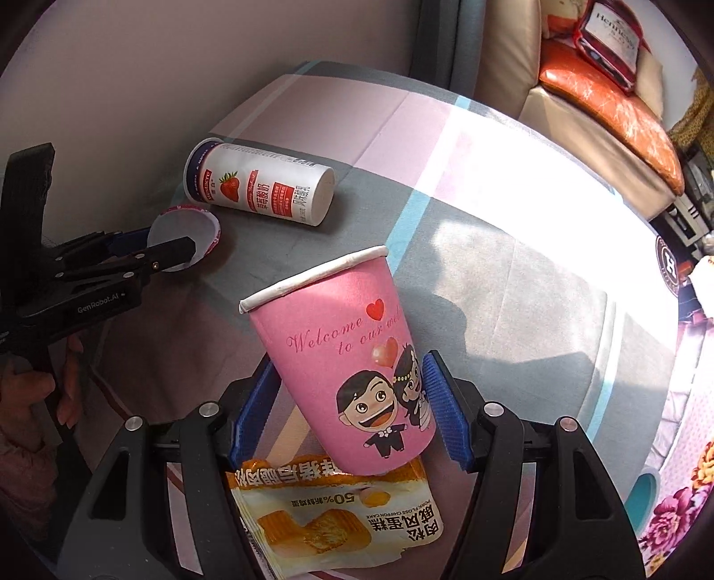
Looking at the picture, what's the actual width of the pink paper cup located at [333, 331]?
2.0 in
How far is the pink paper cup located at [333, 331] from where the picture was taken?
3.6 in
